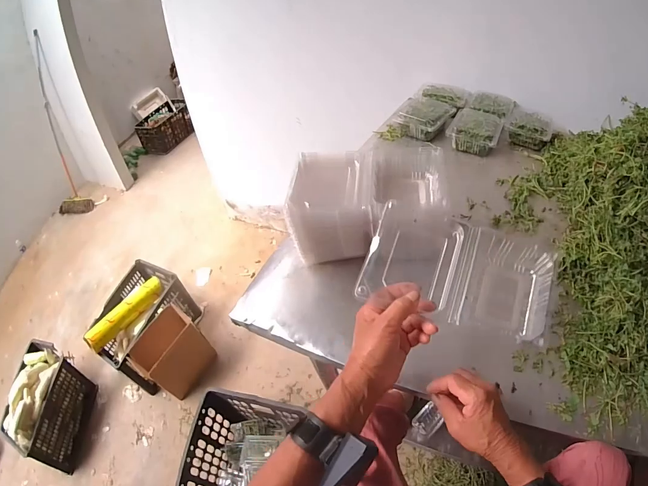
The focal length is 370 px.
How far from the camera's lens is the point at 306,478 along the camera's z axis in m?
0.323

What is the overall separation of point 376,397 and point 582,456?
278 millimetres

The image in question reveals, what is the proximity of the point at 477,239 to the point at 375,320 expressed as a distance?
0.526 feet

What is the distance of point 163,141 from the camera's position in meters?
2.686

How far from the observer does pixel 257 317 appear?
58.6cm

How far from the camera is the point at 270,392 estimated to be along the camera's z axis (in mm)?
1344

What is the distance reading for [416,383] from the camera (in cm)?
45.9

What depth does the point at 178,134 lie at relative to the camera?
2.842 metres

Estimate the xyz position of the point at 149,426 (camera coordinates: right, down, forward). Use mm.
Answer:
(-795, 713, 1325)

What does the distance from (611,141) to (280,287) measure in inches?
24.05

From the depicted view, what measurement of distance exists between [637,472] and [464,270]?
0.957 metres

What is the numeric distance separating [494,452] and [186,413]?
1.345 m

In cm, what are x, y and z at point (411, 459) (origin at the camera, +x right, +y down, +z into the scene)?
(25.4, 69.9, 104.0)

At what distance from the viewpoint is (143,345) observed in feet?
4.210

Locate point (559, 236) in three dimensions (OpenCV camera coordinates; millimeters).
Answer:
(423, -23, 582)

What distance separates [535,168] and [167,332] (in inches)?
51.51

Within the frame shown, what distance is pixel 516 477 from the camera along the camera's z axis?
12.16 inches

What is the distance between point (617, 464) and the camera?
11.21 inches
